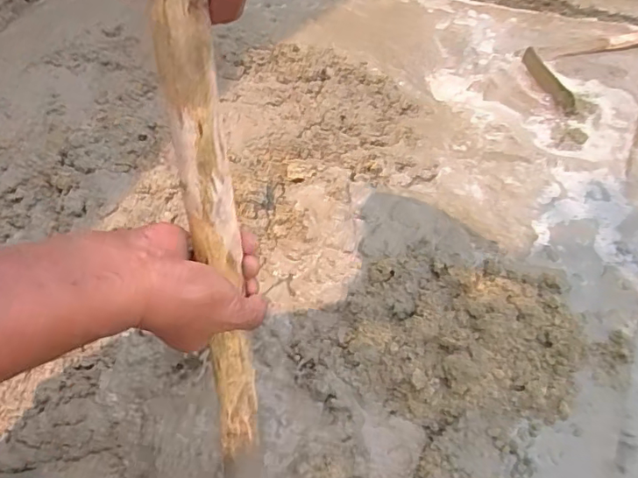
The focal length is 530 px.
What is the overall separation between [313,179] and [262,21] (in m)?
0.580

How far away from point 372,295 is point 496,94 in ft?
2.180

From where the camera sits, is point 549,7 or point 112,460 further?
point 549,7

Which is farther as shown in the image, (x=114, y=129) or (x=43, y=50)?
(x=43, y=50)

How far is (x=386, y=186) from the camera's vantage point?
99.8 cm

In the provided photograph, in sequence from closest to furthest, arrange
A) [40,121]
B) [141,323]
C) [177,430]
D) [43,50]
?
[141,323] < [177,430] < [40,121] < [43,50]

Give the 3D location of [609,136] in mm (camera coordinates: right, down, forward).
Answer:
(612, -217, 1117)

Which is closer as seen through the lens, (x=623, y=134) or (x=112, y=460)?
(x=112, y=460)

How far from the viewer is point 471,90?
1247 millimetres

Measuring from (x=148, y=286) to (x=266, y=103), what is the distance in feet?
2.875

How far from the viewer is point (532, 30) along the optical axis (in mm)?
1384

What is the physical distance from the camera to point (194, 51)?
12.39 inches

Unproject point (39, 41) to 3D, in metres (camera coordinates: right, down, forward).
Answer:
(-0.749, -0.531, 1.424)

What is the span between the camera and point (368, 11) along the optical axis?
144.0 centimetres

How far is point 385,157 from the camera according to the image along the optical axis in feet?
3.410

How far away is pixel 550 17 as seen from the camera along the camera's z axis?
139.9 cm

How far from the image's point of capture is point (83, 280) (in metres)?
0.305

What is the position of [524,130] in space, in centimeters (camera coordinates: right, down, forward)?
(44.7, -23.5, 115.3)

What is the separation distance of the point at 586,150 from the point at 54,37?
52.45 inches

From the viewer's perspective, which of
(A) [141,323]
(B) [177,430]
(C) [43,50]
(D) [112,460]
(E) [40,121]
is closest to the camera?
(A) [141,323]

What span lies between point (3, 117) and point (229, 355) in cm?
112.4

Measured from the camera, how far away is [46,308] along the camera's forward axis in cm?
28.9

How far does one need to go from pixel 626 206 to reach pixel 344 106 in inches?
22.93
